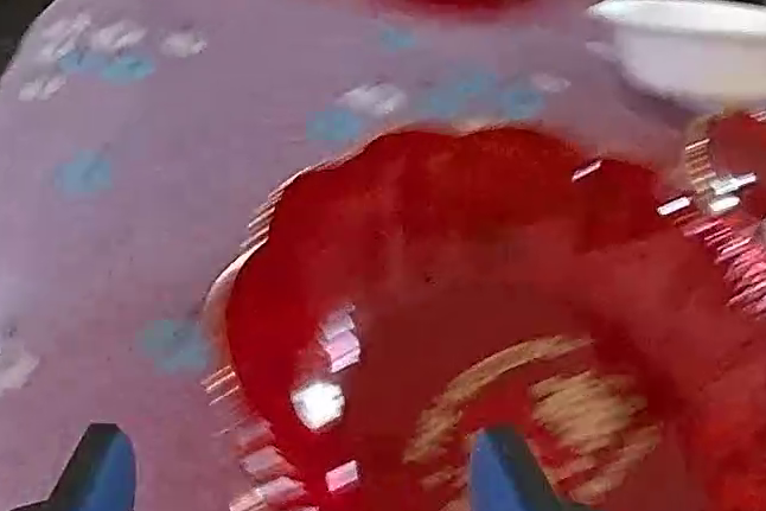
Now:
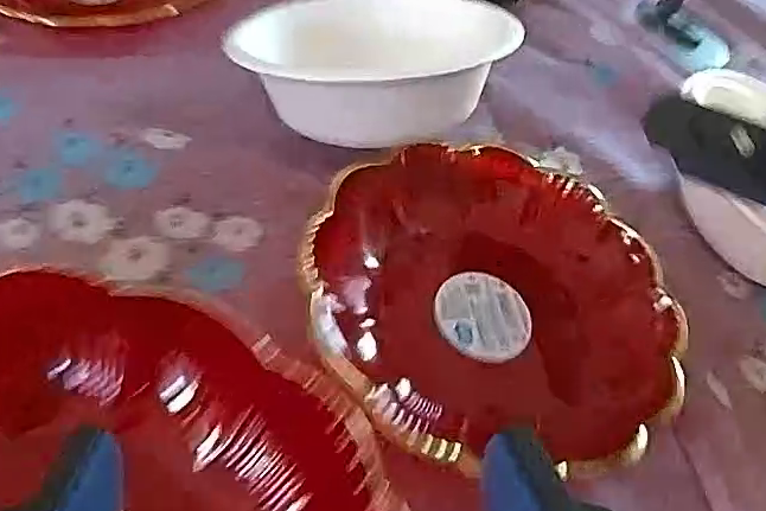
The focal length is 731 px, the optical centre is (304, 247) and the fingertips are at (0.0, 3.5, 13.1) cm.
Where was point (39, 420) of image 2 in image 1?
[517, 260]
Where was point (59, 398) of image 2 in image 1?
[534, 244]
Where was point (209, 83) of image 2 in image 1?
[562, 53]
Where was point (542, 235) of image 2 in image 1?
out of view
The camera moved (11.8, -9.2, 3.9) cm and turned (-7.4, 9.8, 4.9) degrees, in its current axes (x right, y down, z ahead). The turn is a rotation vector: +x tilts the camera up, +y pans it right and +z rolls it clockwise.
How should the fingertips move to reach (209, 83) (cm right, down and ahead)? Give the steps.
Match in image 1: (562, 53)
Lens distortion: too large to triangulate
Depth ~ 36.0 cm
Right of the camera ~ -4.8 cm
Down from the camera ~ -8.3 cm
From the fingertips = (right, down, depth) - fingertips = (-4.8, -8.3, 36.0) - (0.0, 3.5, 13.1) = (-4.8, -11.8, 22.9) cm
Between the fingers? no
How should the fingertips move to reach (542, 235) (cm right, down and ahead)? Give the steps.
Match in image 1: out of view, so can't triangulate
Depth ~ 32.0 cm
Right of the camera ~ 10.8 cm
Down from the camera ~ -0.5 cm
From the fingertips = (right, down, depth) - fingertips = (10.8, -0.5, 32.0) - (0.0, 3.5, 13.1) = (10.8, -4.0, 18.9) cm
Between the fingers? no
